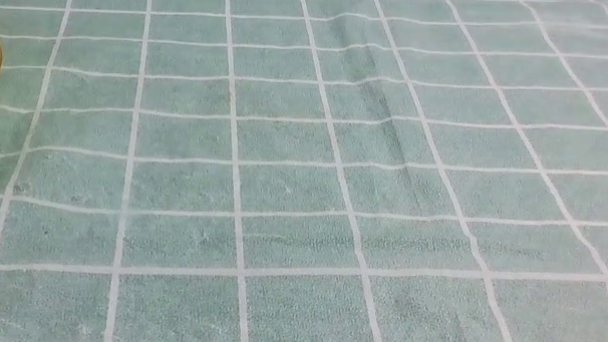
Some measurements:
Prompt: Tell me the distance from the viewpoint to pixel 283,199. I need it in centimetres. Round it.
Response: About 40cm

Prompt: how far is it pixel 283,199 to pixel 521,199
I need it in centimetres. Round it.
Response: About 11cm

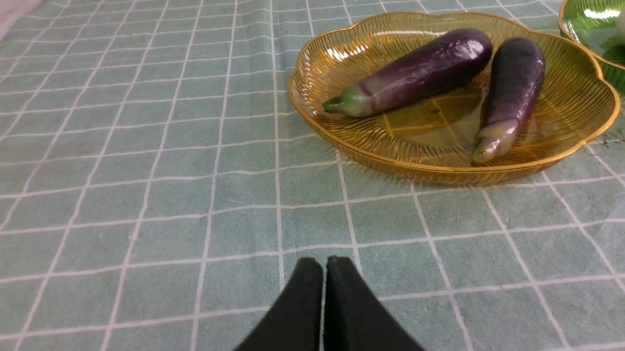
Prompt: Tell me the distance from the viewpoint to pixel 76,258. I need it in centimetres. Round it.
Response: About 28cm

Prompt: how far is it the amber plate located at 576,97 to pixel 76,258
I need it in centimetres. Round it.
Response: About 39cm

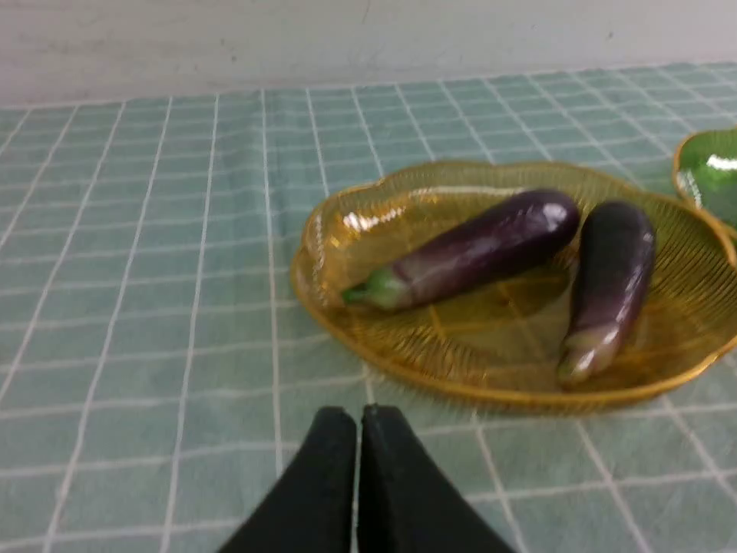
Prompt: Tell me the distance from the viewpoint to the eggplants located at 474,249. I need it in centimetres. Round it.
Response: About 41cm

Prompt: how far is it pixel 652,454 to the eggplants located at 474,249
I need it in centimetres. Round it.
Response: About 15cm

